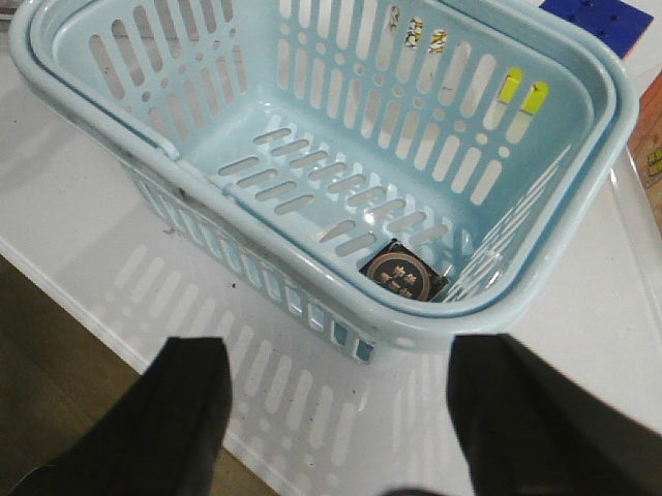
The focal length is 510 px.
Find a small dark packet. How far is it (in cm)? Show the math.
Pixel: (403, 275)
Edge pixels: (377, 254), (432, 297)
Span in pixels = √((432 − 377)² + (297 − 254)²) = 70 px
Actual span ≈ 5.3 cm
Distance = focal length × actual span / span in pixels = 510 × 5.3 / 70 = 38.6 cm
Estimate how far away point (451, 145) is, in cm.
40.5
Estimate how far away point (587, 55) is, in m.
0.30
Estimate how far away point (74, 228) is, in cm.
43.0
